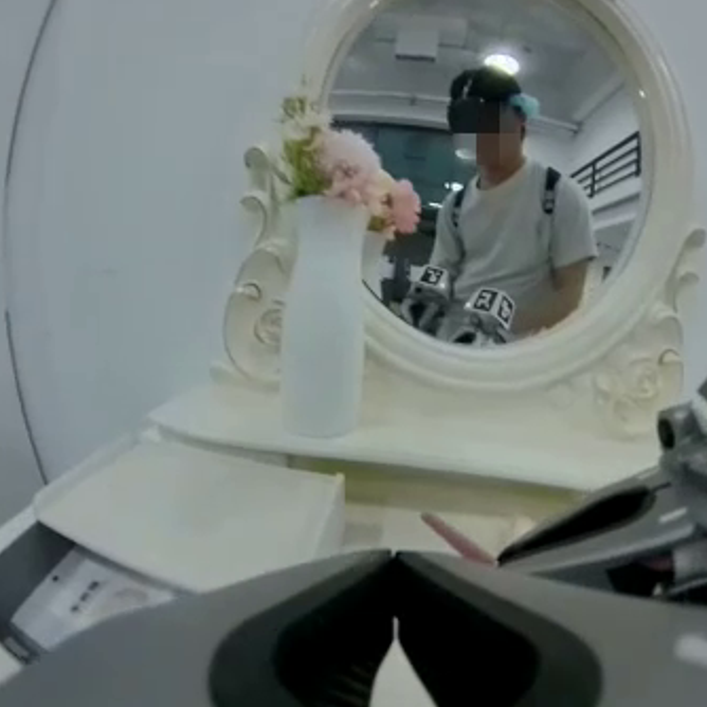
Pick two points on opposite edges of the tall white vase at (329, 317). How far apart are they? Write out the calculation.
Real size ≈ 7.8 cm
Endpoints: (285, 316), (361, 318)
Apparent size = sqrt((361 - 285)^2 + (318 - 316)^2) = 76 px
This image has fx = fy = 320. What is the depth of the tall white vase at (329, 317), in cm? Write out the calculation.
Distance = focal length * real size / apparent size = 320 * 7.8 / 76 = 32.8 cm
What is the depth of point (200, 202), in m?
0.400
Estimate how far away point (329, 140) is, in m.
0.241
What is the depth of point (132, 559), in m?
0.169
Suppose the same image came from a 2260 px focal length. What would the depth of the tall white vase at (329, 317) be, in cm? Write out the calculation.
Distance = focal length * real size / apparent size = 2260 * 7.8 / 76 = 231.9 cm
